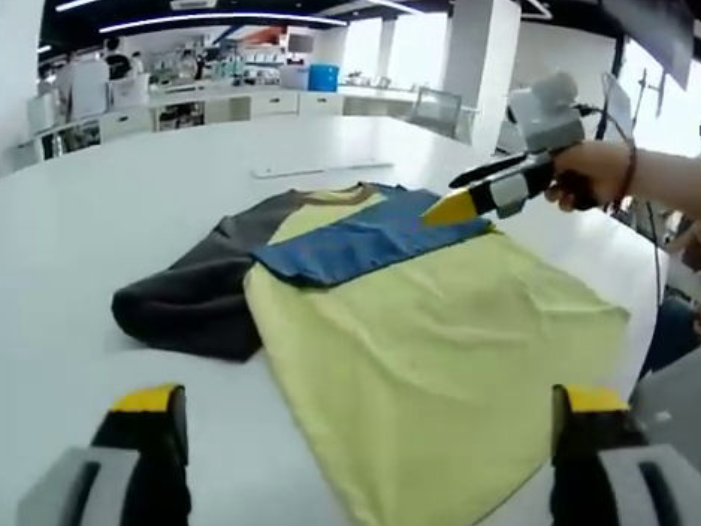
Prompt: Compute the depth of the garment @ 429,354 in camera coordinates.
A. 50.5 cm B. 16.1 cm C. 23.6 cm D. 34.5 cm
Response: C

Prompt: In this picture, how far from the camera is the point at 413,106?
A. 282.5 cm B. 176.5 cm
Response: A

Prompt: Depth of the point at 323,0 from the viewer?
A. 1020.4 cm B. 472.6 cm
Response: B

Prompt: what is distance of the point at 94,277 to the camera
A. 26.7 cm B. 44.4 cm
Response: A

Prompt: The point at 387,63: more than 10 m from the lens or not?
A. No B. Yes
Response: A

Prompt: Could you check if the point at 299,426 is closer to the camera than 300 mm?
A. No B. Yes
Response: B

